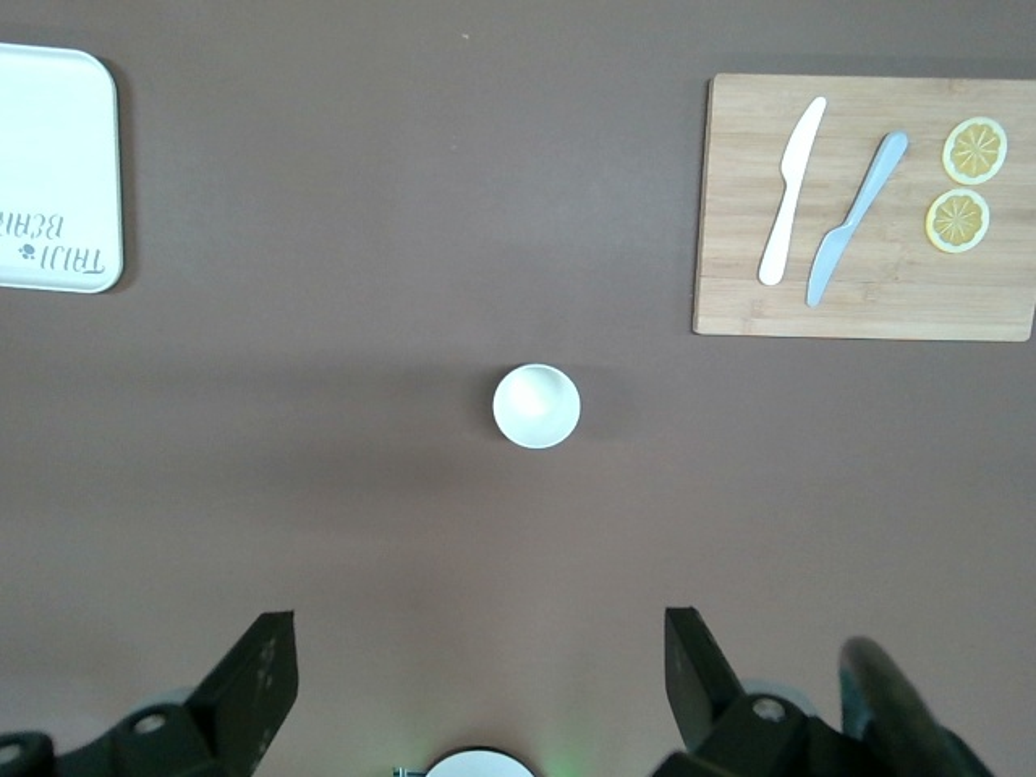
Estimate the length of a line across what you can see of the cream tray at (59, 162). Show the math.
Real span ≈ 22.1 cm
Edges: (62, 49), (62, 292)
Span in the image = 292 - 49 = 243 px
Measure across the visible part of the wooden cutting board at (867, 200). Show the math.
Real span ≈ 24.0 cm
Edges: (864, 338), (870, 79)
Span in the image = √((870 - 864)² + (338 - 79)²) = 259 px
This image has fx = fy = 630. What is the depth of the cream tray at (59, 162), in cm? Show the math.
Distance from the camera = focal length × real span / span in the image = 630 × 22.1 / 243 = 57.3 cm
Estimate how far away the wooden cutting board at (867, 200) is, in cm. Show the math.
Distance from the camera = focal length × real span / span in the image = 630 × 24.0 / 259 = 58.4 cm
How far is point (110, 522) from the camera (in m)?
0.66
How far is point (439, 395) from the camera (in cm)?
63.7
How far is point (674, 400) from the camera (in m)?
0.64
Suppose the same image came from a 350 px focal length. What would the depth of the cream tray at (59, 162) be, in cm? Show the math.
Distance from the camera = focal length × real span / span in the image = 350 × 22.1 / 243 = 31.8 cm
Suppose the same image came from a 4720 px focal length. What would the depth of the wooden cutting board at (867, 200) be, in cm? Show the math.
Distance from the camera = focal length × real span / span in the image = 4720 × 24.0 / 259 = 437.4 cm
